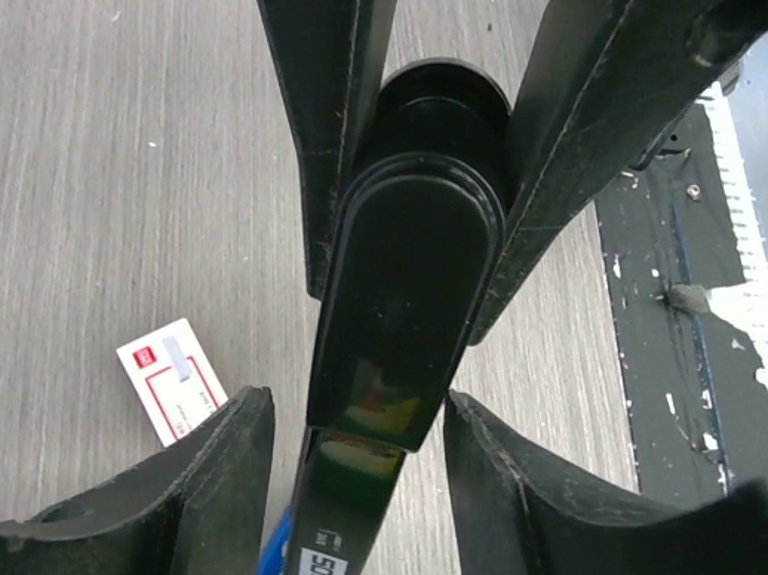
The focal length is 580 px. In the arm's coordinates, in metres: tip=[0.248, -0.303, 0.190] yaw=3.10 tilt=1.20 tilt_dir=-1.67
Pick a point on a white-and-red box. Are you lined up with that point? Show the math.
White-and-red box: pixel (168, 368)
Where the gripper would land if lowered straight down: (356, 404)
Error right in the image ≈ -0.076 m
Error up in the image ≈ 0.048 m
Image right, in the arm's axes = (cos(yaw), sin(yaw)) = (cos(3.10), sin(3.10)) = (-0.999, 0.042)
Image up, in the arm's axes = (-sin(yaw), cos(yaw)) = (-0.042, -0.999)
Move = error right × image right + error up × image up = -0.076 × (-0.999, 0.042) + 0.048 × (-0.042, -0.999) = (0.074, -0.051) m
Target = tip + move = (0.248, -0.303) + (0.074, -0.051) = (0.322, -0.354) m
Length of the move = √(0.074² + (-0.051)²) = 0.090 m
Lined up (within 0.02 m)? 0.090 ≥ 0.02, so no
